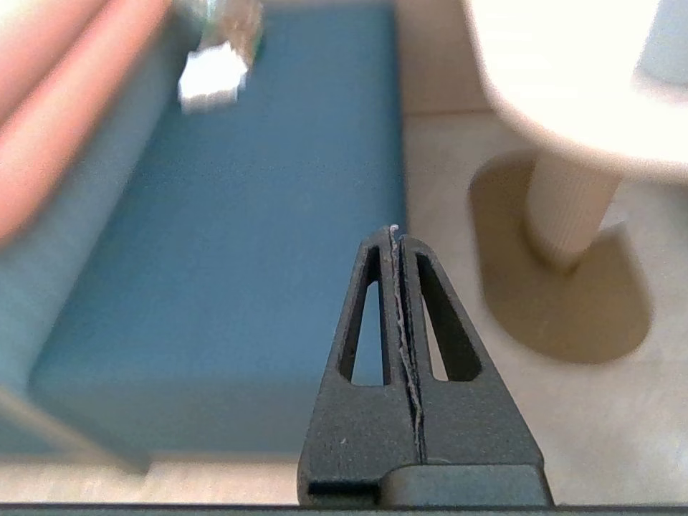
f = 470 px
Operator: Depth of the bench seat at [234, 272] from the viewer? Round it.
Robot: 73cm
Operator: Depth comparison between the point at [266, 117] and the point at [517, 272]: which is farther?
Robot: the point at [517, 272]
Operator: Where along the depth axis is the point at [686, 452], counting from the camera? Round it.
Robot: 89cm
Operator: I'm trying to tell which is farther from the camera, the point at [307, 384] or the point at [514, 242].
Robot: the point at [514, 242]
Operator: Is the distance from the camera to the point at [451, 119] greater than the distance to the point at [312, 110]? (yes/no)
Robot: yes
